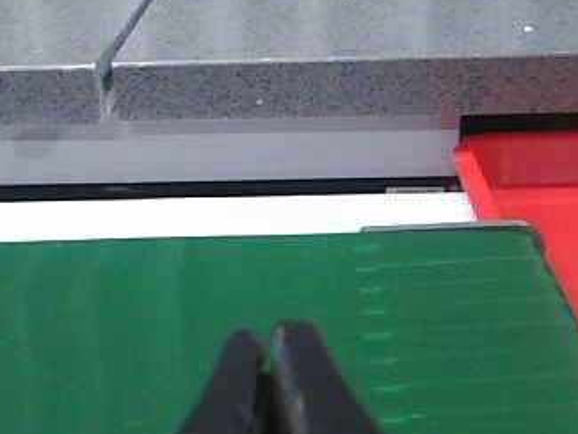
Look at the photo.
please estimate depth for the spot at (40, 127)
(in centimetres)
54.0 centimetres or so.
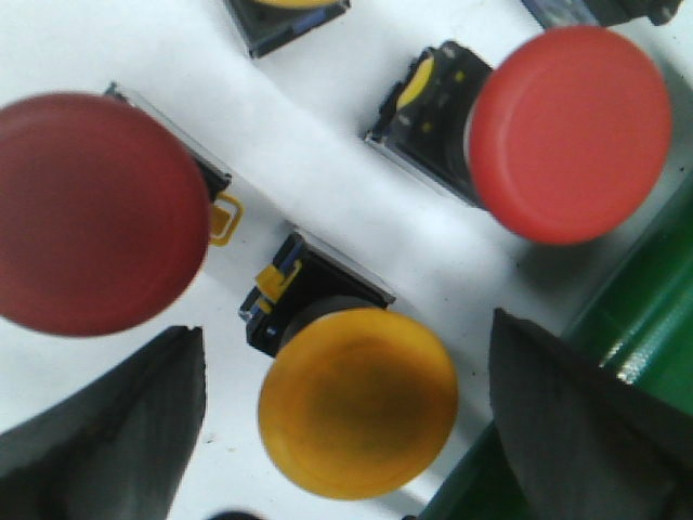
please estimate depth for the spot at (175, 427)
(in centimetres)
10.0 centimetres or so.
